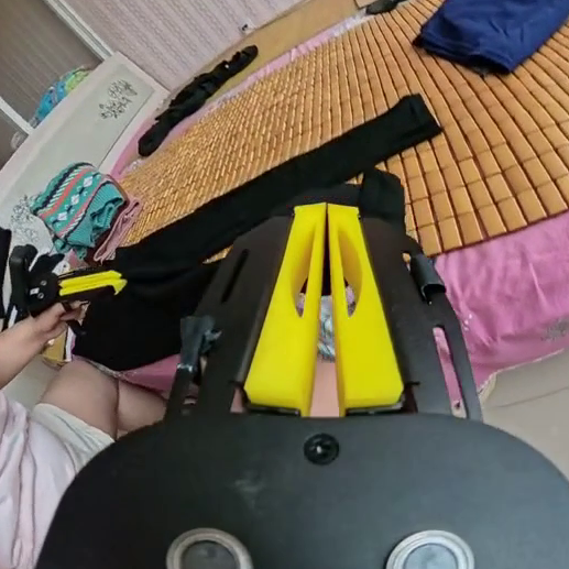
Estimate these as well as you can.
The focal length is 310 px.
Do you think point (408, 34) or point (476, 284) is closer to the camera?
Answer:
point (476, 284)
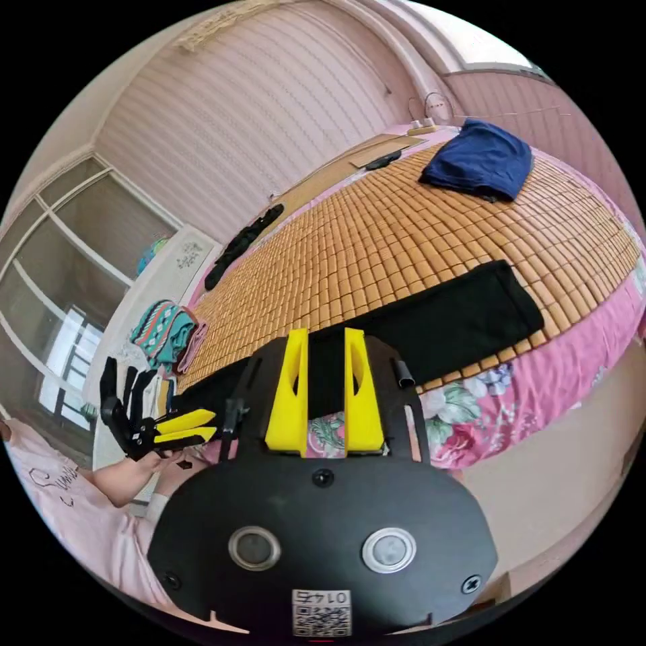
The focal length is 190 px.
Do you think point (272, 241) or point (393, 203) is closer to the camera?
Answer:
point (393, 203)
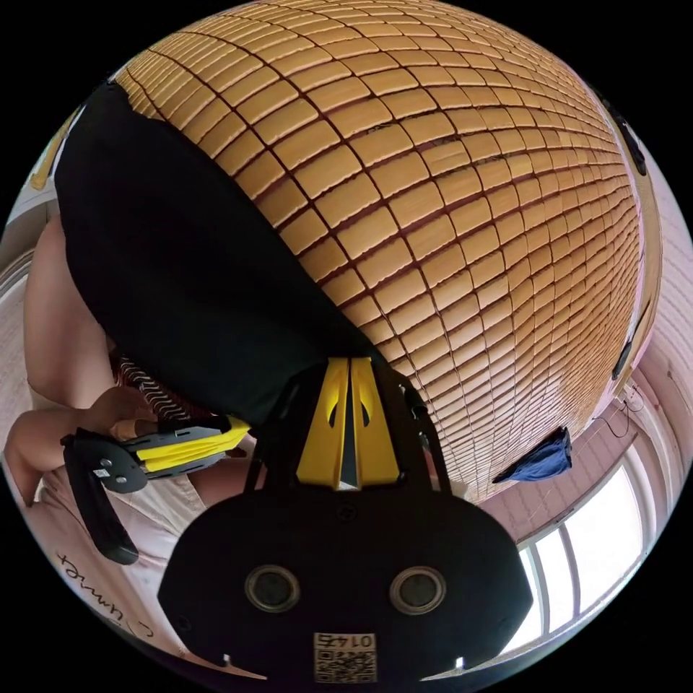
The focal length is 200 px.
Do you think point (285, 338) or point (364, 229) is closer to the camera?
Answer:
point (364, 229)
